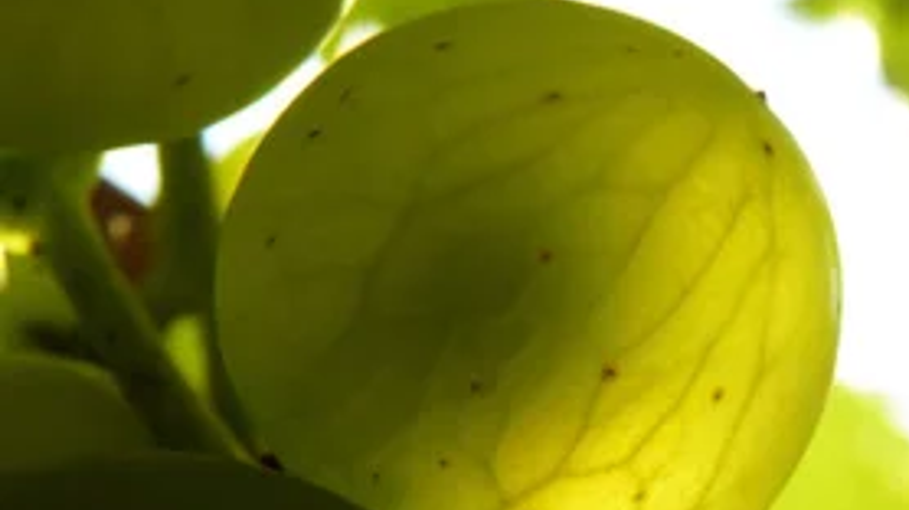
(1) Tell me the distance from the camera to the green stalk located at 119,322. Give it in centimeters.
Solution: Somewhere near 10.5 cm.
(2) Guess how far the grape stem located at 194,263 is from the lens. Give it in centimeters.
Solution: Looks like 11.4 cm.
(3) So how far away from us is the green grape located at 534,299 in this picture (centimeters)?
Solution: It's 10.4 cm away.
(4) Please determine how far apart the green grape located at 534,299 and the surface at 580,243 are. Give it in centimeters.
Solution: I'd say 0.2 cm.
